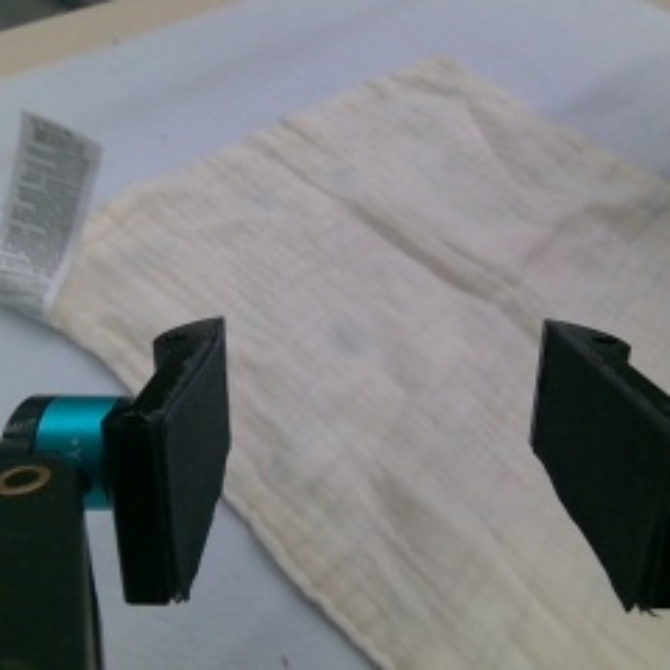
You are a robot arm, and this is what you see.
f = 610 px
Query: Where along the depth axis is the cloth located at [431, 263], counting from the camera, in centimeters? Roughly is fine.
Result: 28 cm
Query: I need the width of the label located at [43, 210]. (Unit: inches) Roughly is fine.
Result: 1 in
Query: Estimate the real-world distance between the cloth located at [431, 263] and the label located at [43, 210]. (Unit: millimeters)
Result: 165 mm
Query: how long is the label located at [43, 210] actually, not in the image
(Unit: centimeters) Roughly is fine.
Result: 7 cm
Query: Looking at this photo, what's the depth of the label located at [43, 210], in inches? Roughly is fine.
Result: 9 in
